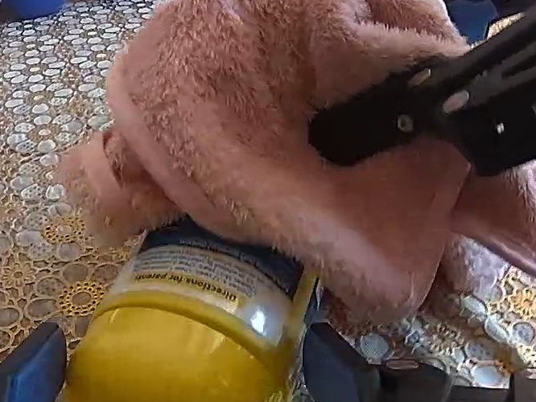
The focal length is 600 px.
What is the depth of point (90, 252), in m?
0.26
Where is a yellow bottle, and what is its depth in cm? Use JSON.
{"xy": [185, 364], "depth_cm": 12.5}
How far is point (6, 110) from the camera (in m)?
0.37
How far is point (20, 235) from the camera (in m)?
0.27
